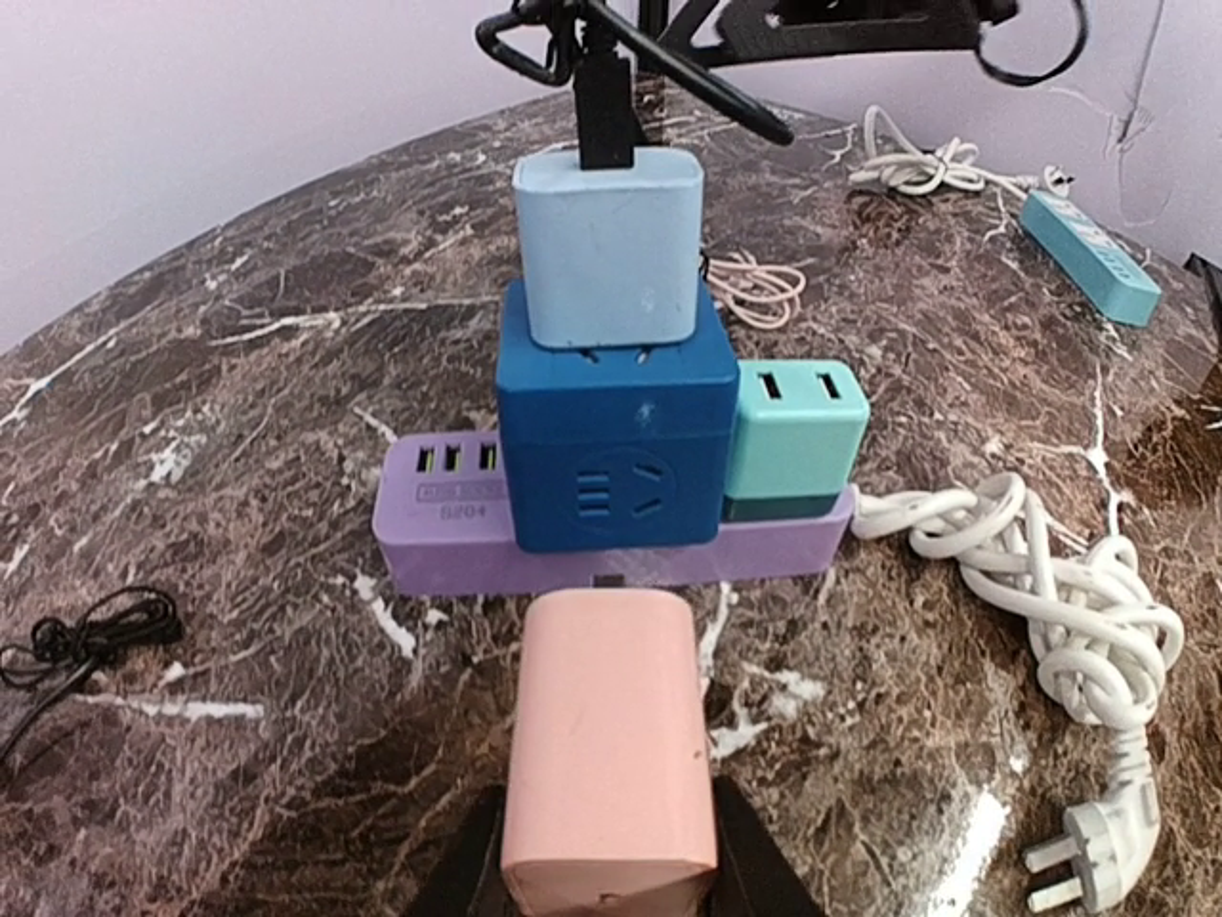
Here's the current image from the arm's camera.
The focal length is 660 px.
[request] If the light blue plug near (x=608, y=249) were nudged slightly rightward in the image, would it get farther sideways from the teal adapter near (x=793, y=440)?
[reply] no
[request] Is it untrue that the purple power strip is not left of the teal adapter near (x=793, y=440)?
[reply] yes
